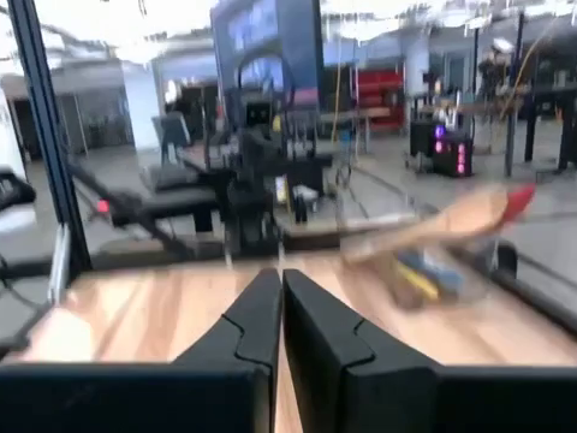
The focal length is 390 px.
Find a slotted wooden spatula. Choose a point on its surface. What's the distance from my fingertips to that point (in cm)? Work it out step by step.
Where the fingertips would meet: at (282, 285), depth: about 10.9 cm
Slotted wooden spatula: at (477, 214), depth: about 50.8 cm
Forward = object depth - fingertip depth = 50.8 - 10.9 = 39.9 cm
Right of the fingertips: about 29.4 cm
Down from the fingertips: about -2.3 cm
Distance = sqrt(forward^2 + right^2 + down^2) = sqrt(39.9^2 + 29.4^2 + (-2.3)^2) = 49.6 cm
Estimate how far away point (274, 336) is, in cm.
6.8
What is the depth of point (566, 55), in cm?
413.2
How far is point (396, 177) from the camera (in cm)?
475.2
